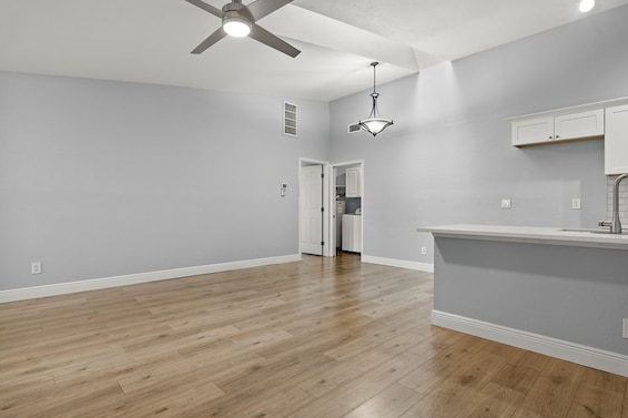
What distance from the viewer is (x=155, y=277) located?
5067 mm

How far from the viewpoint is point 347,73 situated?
18.3 feet

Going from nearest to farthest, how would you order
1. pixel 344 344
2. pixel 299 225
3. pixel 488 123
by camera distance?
pixel 344 344
pixel 488 123
pixel 299 225

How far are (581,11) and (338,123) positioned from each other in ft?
14.0

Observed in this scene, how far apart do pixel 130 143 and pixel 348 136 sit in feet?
13.7

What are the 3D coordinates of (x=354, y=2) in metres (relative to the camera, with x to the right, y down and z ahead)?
(0.42, -2.18, 3.45)

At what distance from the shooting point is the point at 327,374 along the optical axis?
230cm

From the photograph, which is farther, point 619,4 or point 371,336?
point 619,4

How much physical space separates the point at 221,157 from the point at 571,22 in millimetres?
5342

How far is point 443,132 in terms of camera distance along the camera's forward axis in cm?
549

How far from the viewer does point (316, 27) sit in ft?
13.2

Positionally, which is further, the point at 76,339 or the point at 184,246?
the point at 184,246

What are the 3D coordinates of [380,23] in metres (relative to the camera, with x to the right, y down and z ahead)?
(0.78, -2.22, 3.92)

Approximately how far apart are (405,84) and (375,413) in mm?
5515

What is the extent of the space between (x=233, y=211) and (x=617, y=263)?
5.11 meters

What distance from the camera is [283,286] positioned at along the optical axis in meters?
4.73

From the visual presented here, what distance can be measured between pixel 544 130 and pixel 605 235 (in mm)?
2271

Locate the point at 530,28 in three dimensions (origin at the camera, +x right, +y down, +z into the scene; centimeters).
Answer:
(279, -233, 429)

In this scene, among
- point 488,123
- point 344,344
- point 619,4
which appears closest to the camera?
point 344,344

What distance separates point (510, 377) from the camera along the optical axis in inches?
89.6

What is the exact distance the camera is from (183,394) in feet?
6.71

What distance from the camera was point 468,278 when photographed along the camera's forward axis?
3037 mm

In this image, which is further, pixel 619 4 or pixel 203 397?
pixel 619 4
